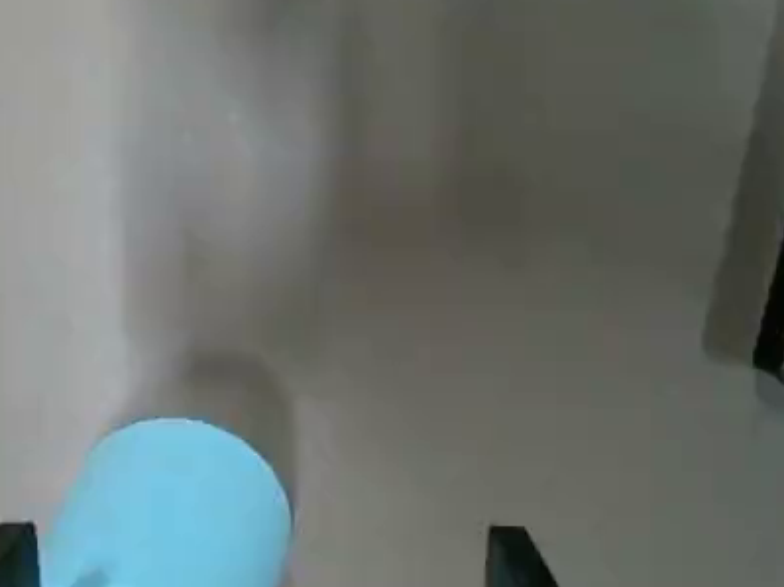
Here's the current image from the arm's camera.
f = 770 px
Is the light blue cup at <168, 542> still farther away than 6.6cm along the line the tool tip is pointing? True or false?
false
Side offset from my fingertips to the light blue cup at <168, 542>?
2.8cm to the left
